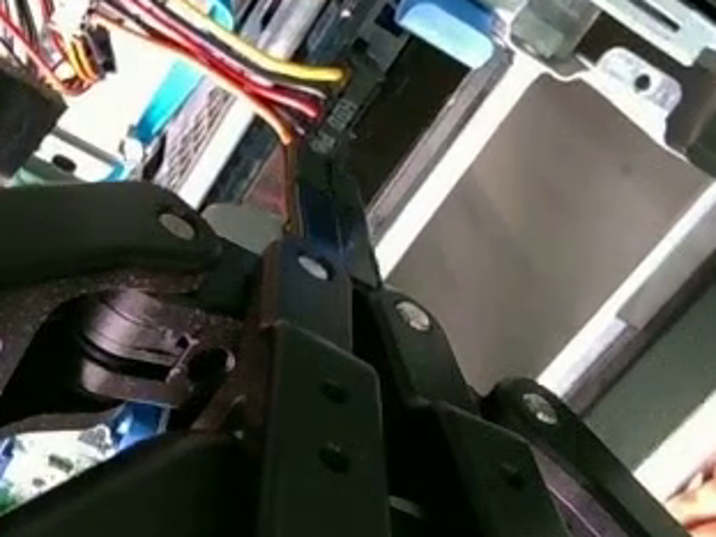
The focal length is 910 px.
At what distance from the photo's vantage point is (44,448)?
365 millimetres

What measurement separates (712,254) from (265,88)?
8.7 centimetres

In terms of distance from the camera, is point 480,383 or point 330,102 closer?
point 330,102

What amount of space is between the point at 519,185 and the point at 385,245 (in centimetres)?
10.6

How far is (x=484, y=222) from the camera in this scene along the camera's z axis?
28.9 cm

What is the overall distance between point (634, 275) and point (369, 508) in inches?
4.42

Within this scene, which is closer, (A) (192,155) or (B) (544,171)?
(A) (192,155)

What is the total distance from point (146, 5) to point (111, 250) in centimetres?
6.7

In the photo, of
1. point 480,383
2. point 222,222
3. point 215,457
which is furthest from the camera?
point 480,383

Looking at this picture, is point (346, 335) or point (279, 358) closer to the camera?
point (279, 358)

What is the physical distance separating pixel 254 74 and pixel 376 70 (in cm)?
2.1

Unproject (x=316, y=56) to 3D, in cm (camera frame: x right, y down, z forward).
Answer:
(-0.8, -3.9, 16.6)

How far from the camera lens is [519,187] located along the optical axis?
0.912ft

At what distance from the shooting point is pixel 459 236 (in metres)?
0.302

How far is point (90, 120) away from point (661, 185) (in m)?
0.189

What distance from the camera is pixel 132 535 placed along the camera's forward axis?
2.91 inches

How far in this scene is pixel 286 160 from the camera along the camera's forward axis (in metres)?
0.158

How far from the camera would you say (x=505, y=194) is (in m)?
0.284

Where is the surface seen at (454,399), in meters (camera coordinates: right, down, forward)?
(0.012, 0.016, 0.115)

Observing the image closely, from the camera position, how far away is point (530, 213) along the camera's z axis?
0.266 m

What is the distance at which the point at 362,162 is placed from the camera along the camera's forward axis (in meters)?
0.174

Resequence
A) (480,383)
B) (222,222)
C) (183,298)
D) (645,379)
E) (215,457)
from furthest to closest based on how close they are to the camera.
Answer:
1. (480,383)
2. (645,379)
3. (222,222)
4. (183,298)
5. (215,457)

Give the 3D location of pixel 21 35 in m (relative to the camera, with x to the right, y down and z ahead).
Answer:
(-0.088, -0.061, 0.231)
